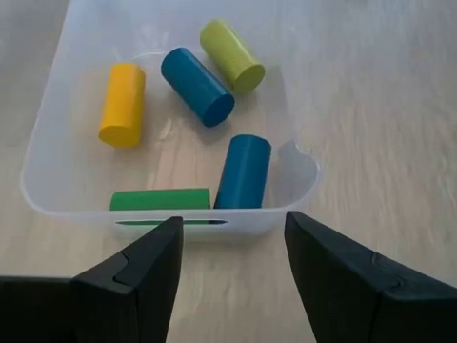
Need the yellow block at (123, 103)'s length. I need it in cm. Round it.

Somewhere around 7cm.

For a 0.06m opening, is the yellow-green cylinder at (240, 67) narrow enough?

yes

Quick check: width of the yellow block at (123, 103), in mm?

It measures about 27mm.

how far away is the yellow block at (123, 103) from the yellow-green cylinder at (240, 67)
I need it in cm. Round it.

About 9cm apart.

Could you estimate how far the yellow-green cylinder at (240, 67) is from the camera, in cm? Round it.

I'd say 23cm.

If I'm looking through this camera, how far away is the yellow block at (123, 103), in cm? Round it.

Depth: 22cm.

